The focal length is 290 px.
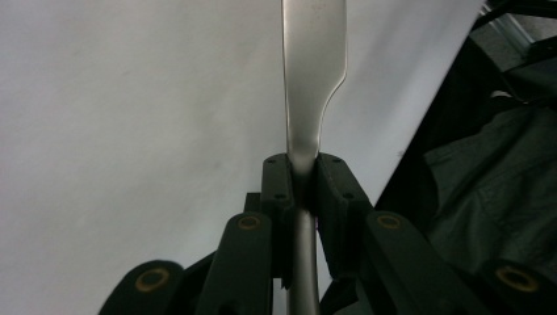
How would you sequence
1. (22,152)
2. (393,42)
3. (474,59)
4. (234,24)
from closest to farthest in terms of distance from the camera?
(22,152) < (234,24) < (393,42) < (474,59)

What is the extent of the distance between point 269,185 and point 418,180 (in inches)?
7.99

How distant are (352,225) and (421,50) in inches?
5.85

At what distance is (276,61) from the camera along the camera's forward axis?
14.3 centimetres

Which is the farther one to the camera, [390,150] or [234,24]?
[390,150]

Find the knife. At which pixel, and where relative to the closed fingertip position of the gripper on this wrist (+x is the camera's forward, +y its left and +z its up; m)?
(314, 59), offset (-0.030, -0.001, 0.036)

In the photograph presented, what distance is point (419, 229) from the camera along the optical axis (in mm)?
245

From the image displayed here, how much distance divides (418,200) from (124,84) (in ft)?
0.754

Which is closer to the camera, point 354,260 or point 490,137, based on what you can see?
point 354,260

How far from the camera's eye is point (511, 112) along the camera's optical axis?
27.8cm

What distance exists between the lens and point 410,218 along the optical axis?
0.242m

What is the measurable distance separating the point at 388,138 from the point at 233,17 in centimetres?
10.6

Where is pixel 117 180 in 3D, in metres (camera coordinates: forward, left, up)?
(0.124, 0.070, -0.010)

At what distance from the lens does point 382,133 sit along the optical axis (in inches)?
6.47

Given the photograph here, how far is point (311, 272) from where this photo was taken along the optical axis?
0.099 meters

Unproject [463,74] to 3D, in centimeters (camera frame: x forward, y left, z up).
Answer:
(27.2, -17.7, 8.1)

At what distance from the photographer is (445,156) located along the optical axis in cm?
24.3

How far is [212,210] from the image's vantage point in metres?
0.137
